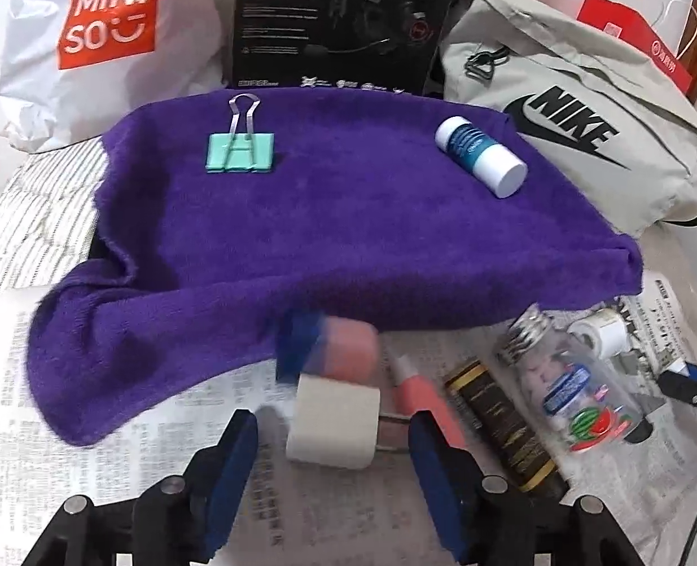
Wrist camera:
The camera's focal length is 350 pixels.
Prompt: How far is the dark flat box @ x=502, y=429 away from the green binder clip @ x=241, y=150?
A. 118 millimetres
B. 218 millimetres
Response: B.

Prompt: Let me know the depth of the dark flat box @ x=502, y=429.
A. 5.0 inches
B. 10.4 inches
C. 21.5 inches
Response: A.

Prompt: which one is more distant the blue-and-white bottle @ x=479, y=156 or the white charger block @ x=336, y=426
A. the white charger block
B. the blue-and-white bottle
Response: B.

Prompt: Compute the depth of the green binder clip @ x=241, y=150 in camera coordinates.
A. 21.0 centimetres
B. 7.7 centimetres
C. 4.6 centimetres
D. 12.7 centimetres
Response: A.

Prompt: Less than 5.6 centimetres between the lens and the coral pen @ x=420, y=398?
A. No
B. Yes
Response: A.

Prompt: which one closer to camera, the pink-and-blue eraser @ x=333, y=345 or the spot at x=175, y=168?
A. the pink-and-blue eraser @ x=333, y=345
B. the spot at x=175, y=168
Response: A.

